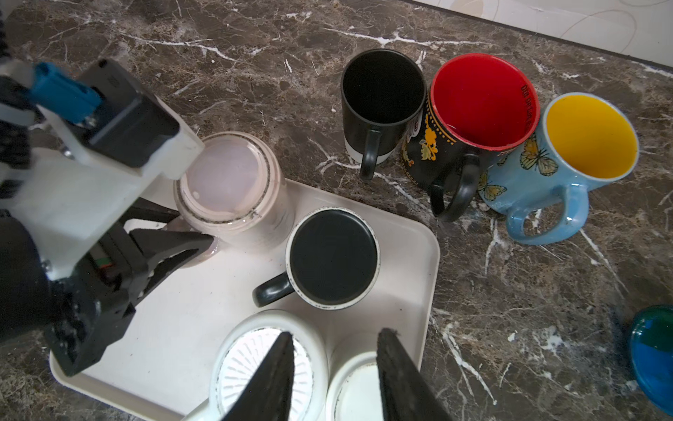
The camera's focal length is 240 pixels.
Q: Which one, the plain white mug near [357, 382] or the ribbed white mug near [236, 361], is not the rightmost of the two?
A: the ribbed white mug
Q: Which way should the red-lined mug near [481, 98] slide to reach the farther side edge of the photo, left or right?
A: left
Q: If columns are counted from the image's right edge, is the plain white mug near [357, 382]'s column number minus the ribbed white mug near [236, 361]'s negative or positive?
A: negative
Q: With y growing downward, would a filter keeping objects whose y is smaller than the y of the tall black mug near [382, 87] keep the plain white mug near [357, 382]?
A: no
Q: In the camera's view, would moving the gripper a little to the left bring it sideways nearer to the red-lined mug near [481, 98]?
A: no
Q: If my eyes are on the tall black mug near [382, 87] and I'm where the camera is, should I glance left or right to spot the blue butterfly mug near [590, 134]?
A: right
